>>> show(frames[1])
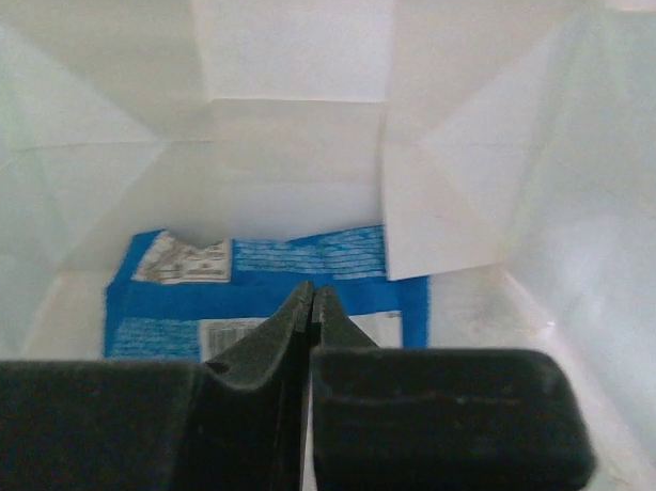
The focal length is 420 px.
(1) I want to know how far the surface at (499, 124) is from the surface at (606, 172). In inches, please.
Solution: 2.8 inches
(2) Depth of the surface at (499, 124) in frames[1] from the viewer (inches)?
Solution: 8.9 inches
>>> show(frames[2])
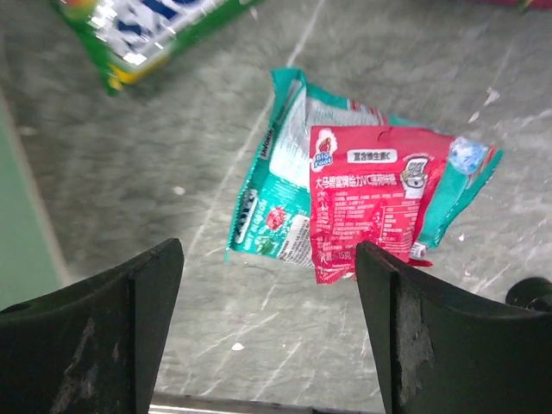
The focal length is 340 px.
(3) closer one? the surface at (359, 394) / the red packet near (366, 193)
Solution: the red packet near (366, 193)
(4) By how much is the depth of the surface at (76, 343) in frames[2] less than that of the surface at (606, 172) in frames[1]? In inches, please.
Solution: 6.6 inches
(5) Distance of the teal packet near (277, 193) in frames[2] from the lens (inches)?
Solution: 8.6 inches
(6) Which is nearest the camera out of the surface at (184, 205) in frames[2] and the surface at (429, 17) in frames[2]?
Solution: the surface at (429, 17) in frames[2]
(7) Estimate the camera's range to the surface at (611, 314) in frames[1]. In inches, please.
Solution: 9.2 inches
